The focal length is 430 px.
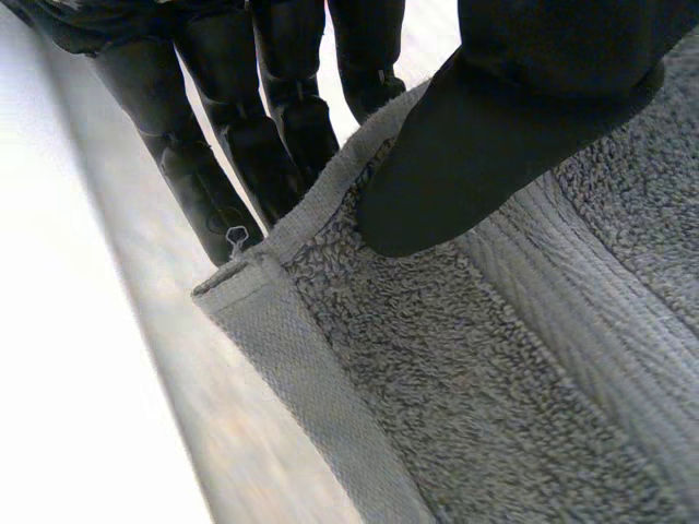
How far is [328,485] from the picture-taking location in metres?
0.537

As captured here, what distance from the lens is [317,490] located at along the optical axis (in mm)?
525

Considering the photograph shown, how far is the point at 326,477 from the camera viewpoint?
0.541 m
